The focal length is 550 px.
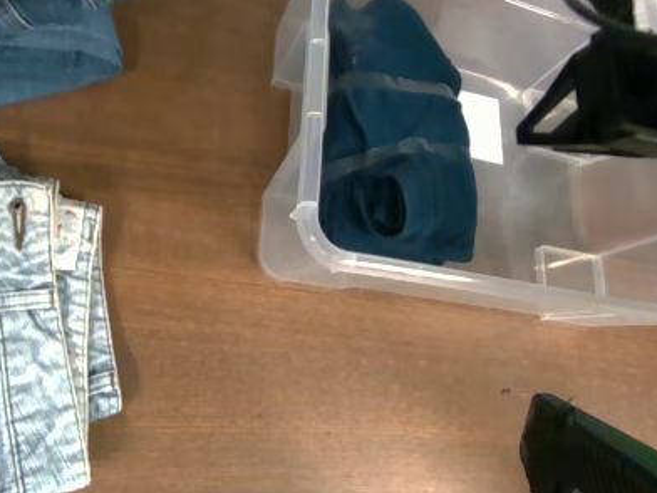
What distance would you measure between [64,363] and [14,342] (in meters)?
0.03

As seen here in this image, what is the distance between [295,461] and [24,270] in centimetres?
23.1

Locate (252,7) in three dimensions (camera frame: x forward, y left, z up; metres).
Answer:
(0.481, 0.069, 0.216)

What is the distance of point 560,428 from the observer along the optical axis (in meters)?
0.09

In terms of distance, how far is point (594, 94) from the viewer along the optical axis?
362 mm

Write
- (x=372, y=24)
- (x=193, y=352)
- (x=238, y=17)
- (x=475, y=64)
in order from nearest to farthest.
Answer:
(x=193, y=352), (x=372, y=24), (x=238, y=17), (x=475, y=64)

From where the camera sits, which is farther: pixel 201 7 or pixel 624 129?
pixel 201 7

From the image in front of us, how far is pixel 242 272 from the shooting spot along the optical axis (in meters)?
0.41

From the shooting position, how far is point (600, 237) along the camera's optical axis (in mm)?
568

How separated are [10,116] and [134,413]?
23.0cm

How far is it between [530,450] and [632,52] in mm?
319

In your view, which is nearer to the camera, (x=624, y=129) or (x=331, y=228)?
(x=624, y=129)

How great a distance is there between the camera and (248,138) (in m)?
0.45

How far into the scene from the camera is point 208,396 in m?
0.38

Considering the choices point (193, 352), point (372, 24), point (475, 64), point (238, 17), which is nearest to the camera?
point (193, 352)

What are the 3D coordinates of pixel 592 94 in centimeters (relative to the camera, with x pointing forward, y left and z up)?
(36.3, -16.6, 9.7)

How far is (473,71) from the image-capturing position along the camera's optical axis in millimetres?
562

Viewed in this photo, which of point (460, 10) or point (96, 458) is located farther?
point (460, 10)

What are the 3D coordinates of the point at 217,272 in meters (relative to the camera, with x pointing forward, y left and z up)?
(0.407, 0.085, -0.020)

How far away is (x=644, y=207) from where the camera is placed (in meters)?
0.54

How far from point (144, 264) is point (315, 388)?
159 mm

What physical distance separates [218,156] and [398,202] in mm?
147

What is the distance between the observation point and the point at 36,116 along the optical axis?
375mm
